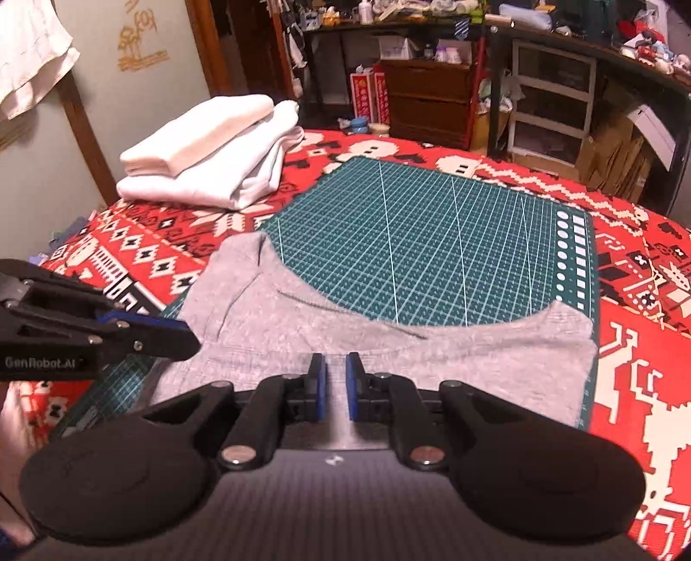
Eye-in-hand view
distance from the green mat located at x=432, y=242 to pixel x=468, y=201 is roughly 3 inches
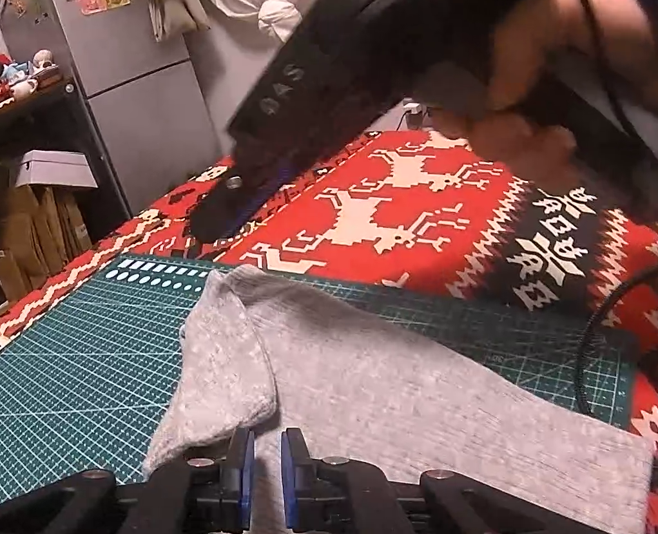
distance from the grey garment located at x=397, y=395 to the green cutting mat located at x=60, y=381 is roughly 10 inches
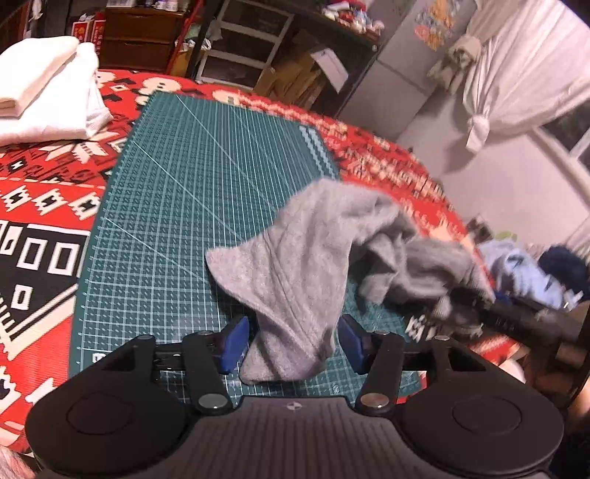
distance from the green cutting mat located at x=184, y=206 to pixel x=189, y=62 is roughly 58 inches
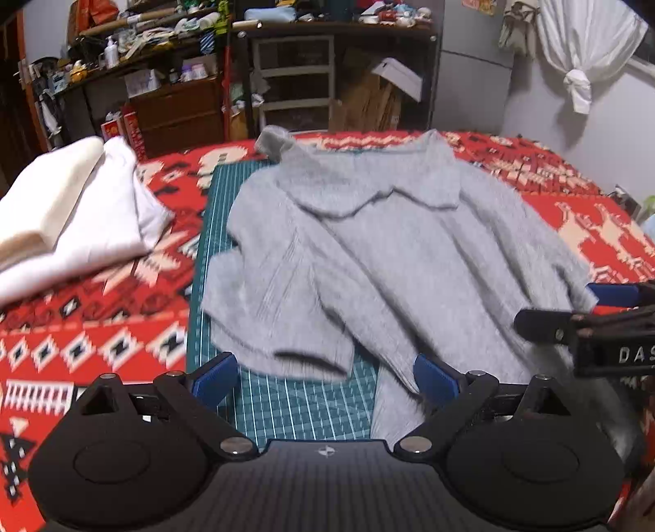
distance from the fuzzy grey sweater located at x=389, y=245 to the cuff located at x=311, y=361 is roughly 5 inches
